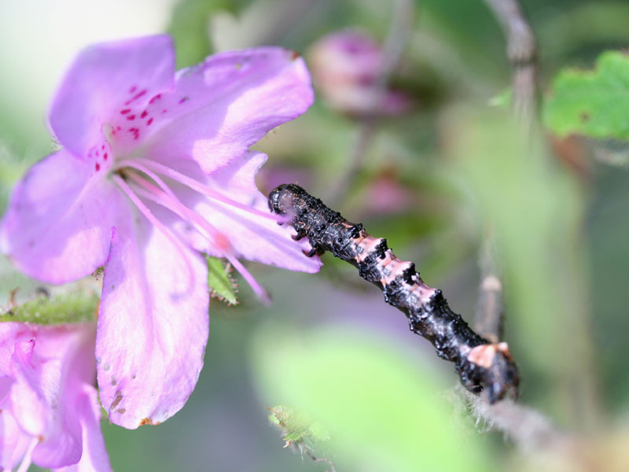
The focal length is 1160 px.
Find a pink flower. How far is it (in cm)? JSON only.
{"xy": [354, 75], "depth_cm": 16.5}
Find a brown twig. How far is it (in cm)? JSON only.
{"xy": [489, 293], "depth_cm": 12.6}
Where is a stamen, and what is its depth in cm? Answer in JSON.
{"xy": [203, 189], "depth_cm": 11.8}
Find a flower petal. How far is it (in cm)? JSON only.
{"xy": [149, 325], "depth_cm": 11.4}
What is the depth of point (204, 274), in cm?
11.8
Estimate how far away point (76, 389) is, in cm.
11.8
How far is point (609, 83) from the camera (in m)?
0.12
